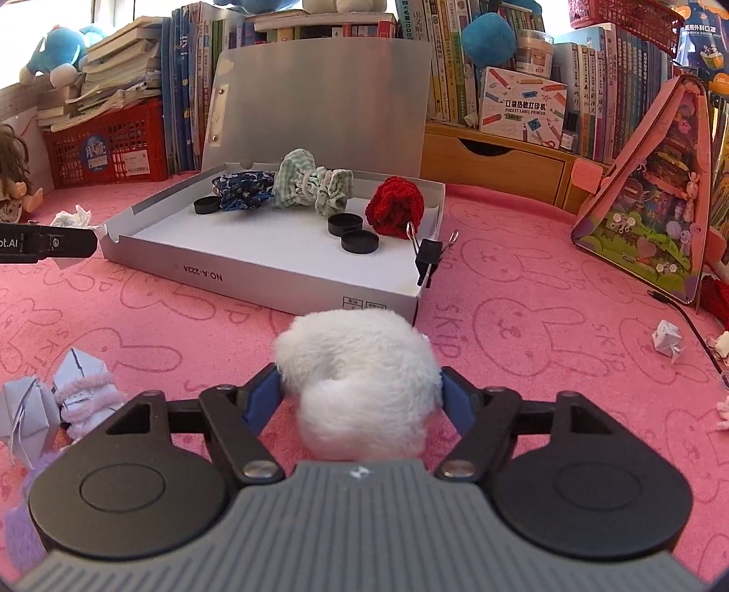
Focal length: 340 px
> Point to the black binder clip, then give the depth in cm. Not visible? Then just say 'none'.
column 428, row 255, 23 cm
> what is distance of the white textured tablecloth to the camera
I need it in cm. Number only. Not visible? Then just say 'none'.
none
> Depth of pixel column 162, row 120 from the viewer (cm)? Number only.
44
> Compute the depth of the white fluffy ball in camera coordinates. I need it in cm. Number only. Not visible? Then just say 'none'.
12
